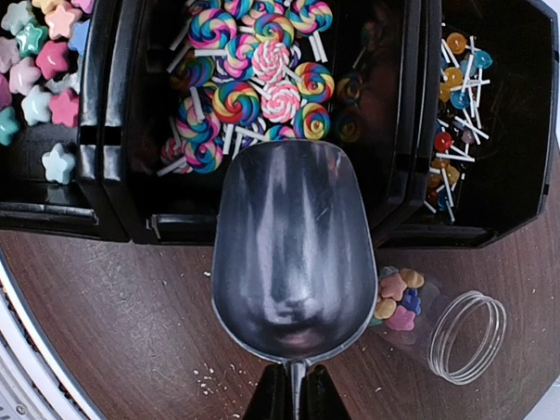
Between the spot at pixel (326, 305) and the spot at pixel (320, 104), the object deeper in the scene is the spot at pixel (320, 104).
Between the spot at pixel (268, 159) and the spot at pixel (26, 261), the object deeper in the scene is the spot at pixel (26, 261).
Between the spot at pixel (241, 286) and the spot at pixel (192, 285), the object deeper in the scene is the spot at pixel (192, 285).
